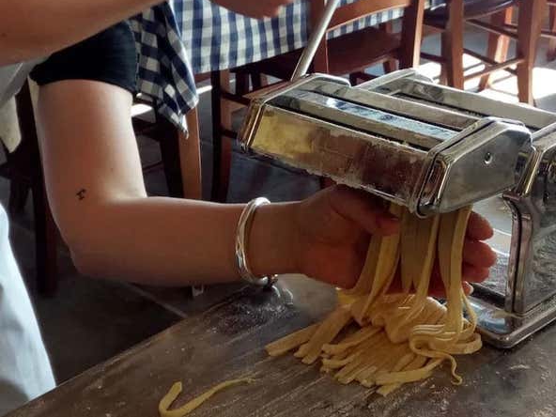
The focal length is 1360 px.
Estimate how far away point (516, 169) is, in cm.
102.4
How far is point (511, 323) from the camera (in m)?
1.08
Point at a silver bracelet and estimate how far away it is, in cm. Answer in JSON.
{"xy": [245, 242], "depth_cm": 109.7}
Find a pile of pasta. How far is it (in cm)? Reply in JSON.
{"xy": [395, 317], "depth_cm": 107.1}
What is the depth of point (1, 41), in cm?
98.5
